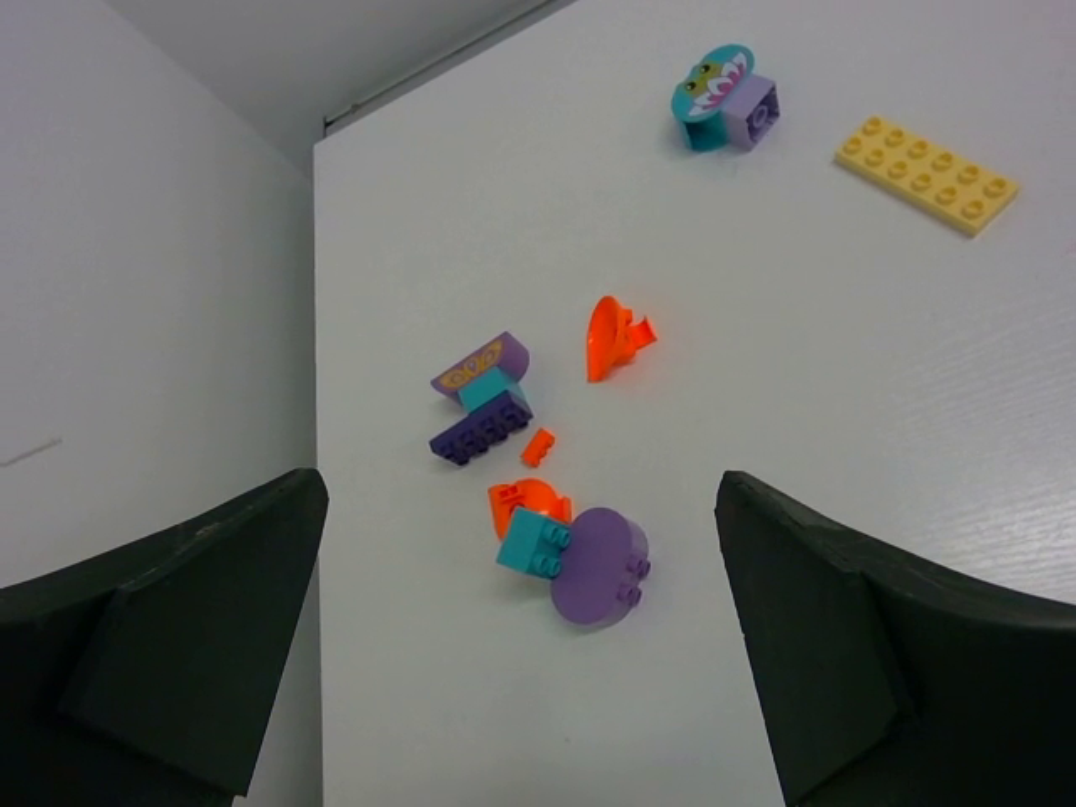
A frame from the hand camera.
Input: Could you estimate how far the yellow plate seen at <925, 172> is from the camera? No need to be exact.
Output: 0.37 m
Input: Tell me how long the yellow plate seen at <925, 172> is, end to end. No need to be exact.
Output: 0.10 m
